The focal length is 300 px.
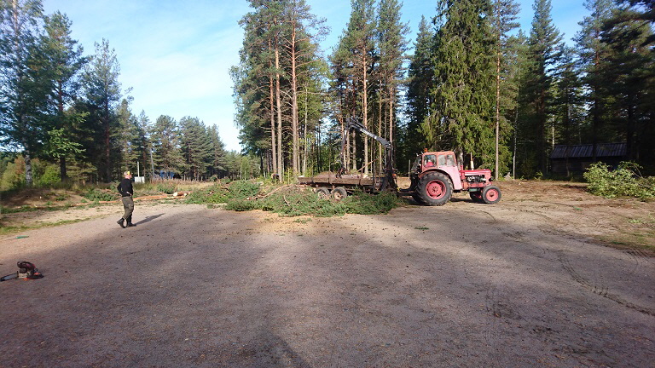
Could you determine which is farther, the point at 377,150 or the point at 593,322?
the point at 377,150

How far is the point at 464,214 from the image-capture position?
39.9ft

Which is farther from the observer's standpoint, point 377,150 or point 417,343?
point 377,150

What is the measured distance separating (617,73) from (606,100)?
612 cm

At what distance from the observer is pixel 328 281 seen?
5012 mm

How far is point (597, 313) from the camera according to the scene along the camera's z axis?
3.67m

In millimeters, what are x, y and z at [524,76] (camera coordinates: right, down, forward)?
(24639, -13463, 38000)

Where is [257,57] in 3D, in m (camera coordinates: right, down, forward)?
(-6.18, -11.12, 26.73)

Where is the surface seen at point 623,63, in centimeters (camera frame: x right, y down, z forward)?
(2500, -1018, 2569)

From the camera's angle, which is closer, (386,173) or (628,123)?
(386,173)

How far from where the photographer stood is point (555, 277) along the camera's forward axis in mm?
4957

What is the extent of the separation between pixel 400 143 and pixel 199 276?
45836 mm

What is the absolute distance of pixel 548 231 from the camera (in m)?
8.62

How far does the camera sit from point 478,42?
1069 inches

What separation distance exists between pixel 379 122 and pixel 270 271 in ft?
102

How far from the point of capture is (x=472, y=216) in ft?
37.8

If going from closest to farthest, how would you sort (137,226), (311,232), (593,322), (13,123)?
(593,322)
(311,232)
(137,226)
(13,123)

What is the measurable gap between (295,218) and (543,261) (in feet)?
27.4

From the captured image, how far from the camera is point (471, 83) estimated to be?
27.4 m

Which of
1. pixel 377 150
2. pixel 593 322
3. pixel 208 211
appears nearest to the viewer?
pixel 593 322

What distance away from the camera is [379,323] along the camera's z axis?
3549 millimetres

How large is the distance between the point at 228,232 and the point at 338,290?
5.92 meters

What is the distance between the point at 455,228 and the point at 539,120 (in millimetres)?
37393
